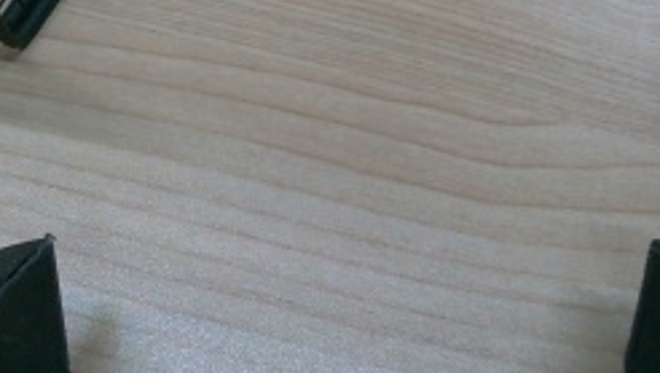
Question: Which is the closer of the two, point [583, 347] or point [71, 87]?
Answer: Pretty sure it's point [583, 347].

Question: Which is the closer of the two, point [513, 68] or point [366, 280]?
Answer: Pretty sure it's point [366, 280].

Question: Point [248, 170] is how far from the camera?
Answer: It's about 4.4 inches away.

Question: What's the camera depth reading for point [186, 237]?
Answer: Depth: 4.1 inches.

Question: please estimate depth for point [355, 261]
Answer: Approximately 4.1 inches.

